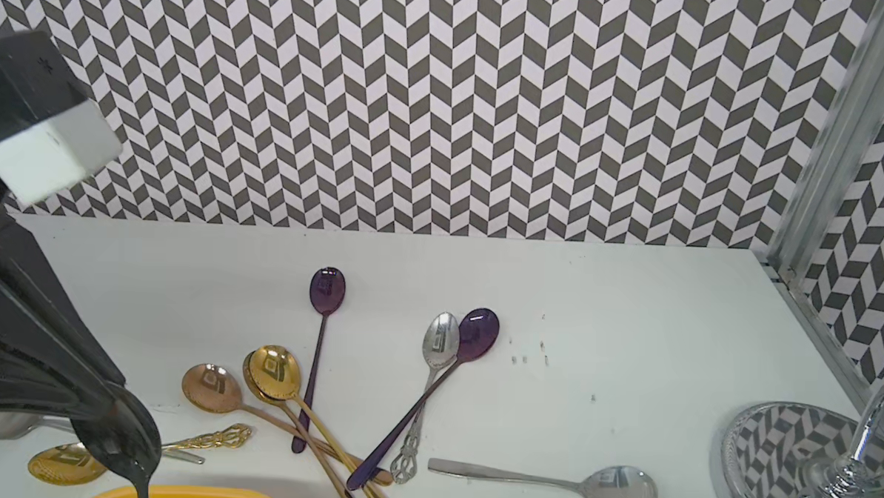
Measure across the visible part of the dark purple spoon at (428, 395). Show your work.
True span: about 21.0 cm
Edges: (354, 490), (493, 312)
Apparent span = sqrt((493 - 354)^2 + (490 - 312)^2) = 226 px
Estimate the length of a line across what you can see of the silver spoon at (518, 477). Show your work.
True span: about 16.9 cm
Edges: (429, 466), (656, 495)
Apparent span = sqrt((656 - 429)^2 + (495 - 466)^2) = 229 px
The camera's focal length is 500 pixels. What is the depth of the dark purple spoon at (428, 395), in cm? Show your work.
Depth = focal length * true span / apparent span = 500 * 21.0 / 226 = 46.5 cm
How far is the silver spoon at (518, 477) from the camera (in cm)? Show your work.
Depth = focal length * true span / apparent span = 500 * 16.9 / 229 = 36.9 cm
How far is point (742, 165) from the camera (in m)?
0.56
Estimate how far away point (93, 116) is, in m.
0.19
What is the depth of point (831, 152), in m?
0.52
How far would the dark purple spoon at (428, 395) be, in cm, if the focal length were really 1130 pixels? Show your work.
Depth = focal length * true span / apparent span = 1130 * 21.0 / 226 = 105.0 cm
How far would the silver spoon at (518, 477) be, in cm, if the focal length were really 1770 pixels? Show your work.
Depth = focal length * true span / apparent span = 1770 * 16.9 / 229 = 130.6 cm
